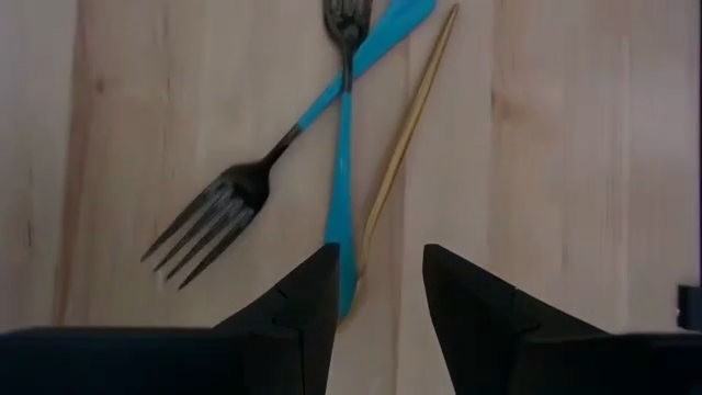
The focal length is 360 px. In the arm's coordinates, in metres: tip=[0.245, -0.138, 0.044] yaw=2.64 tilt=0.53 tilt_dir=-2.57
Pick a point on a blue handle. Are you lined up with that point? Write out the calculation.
Blue handle: at (396, 32)
Where the gripper would land: (345, 256)
Gap right in the picture ~ 0.022 m
Gap up in the picture ~ 0.105 m
Picture right, in the arm's axes = (cos(yaw), sin(yaw)) = (cos(2.64), sin(2.64)) = (-0.877, 0.481)
Picture up, in the arm's axes = (-sin(yaw), cos(yaw)) = (-0.481, -0.877)
Move = gap right * picture right + gap up * picture up = 0.022 * (-0.877, 0.481) + 0.105 * (-0.481, -0.877) = (-0.070, -0.082) m
Goal = tip + move = (0.245, -0.138) + (-0.070, -0.082) = (0.175, -0.220) m
Distance to move = sqrt((-0.070)**2 + (-0.082)**2) = 0.108 m
Lined up (within 0.02 m)? 0.108 >= 0.02, so no
